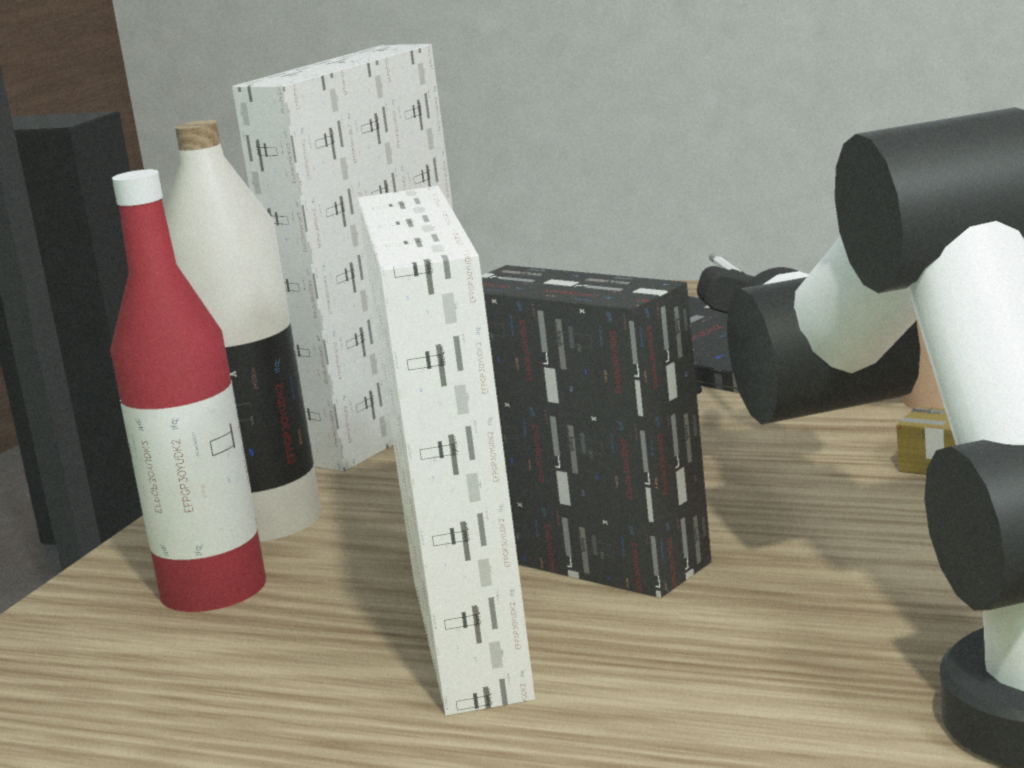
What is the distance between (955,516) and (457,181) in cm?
335.1

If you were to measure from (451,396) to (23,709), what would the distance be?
0.363 meters

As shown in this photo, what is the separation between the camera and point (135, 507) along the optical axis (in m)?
3.415

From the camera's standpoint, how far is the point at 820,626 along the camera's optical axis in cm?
107.0

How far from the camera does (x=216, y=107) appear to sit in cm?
441.0

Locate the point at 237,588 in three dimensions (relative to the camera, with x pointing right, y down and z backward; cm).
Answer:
(-19.1, 14.2, -120.1)

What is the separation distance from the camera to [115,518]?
11.306 ft

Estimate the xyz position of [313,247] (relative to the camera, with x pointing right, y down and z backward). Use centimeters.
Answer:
(-15.7, -10.8, -136.7)

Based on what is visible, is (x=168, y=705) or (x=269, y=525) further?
(x=269, y=525)

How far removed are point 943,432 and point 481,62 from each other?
2922mm

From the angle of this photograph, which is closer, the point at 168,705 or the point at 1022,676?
the point at 1022,676

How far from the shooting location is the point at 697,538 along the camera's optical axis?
45.57 inches

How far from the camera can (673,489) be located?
3.701 feet

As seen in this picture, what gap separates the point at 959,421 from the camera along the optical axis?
902 mm

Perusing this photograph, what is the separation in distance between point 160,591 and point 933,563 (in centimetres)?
53.0

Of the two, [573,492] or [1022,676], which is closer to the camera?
[1022,676]

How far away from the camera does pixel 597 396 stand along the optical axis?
111.1 centimetres

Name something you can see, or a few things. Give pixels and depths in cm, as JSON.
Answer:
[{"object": "box", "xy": [310, 198], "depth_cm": 135.9}]
